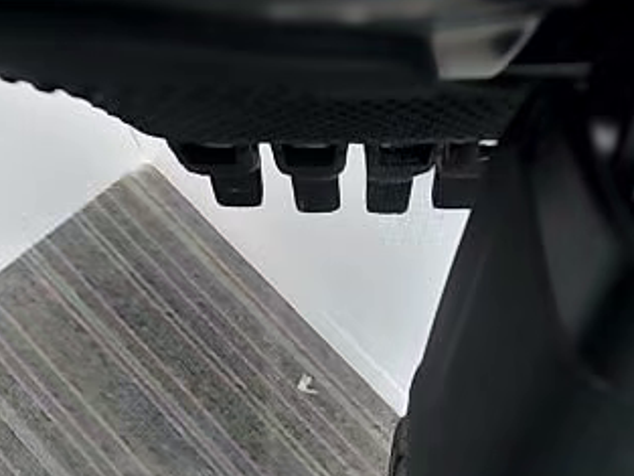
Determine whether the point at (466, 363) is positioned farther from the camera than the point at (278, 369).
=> no
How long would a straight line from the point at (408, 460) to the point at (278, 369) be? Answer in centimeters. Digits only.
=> 54.9
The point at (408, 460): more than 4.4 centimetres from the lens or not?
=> yes
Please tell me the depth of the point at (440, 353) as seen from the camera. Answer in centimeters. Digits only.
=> 6.5
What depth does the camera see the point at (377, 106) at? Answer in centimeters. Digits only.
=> 6.4
